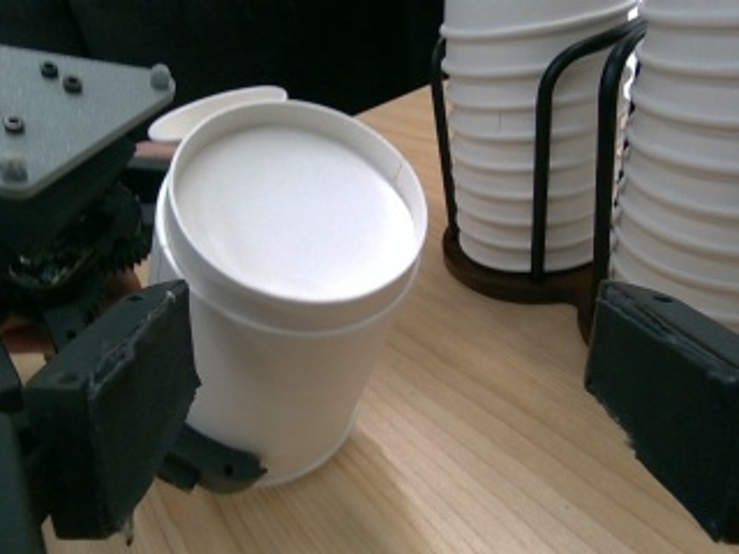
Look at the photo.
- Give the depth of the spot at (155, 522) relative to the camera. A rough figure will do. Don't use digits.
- Twenty-one centimetres.
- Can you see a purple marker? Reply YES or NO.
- NO.
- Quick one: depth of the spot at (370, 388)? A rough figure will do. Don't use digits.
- Twenty-five centimetres.
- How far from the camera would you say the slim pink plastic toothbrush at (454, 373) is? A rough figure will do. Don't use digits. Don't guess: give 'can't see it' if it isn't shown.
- can't see it
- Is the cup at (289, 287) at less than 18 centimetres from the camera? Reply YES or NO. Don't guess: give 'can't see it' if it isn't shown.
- YES.
